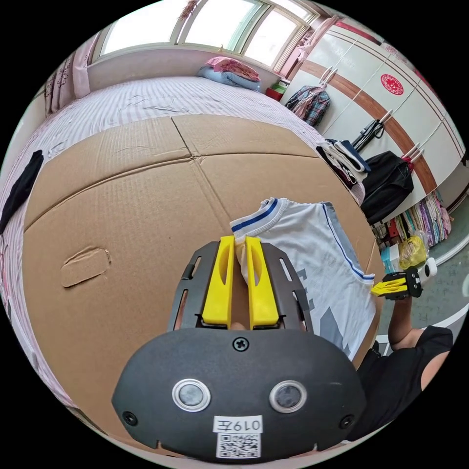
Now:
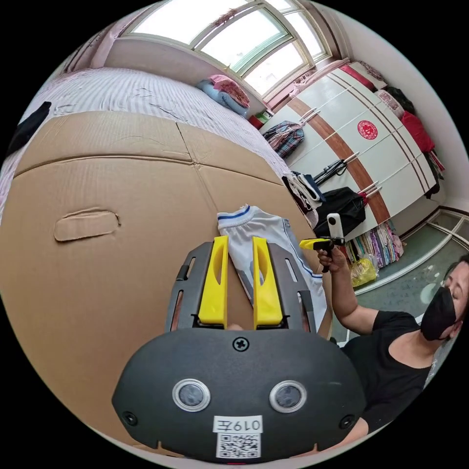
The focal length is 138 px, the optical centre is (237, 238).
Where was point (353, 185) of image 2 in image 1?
[395, 148]
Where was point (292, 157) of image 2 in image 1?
[324, 123]
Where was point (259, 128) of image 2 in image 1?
[279, 99]
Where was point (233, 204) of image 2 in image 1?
[249, 197]
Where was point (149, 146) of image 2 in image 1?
[137, 156]
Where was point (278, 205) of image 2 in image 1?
[317, 183]
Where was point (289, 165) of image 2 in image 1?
[322, 133]
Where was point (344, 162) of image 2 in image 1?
[380, 122]
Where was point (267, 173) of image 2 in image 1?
[297, 146]
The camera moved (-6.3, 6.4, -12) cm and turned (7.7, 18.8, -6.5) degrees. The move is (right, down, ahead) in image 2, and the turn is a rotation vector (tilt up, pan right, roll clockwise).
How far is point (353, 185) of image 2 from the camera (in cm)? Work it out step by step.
Match in image 1: (395, 148)
Lens distortion: too large to triangulate
Estimated depth ~ 212.0 cm
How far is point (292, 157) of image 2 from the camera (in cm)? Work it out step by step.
Match in image 1: (324, 123)
Lens distortion: too large to triangulate
Estimated depth ~ 278.2 cm
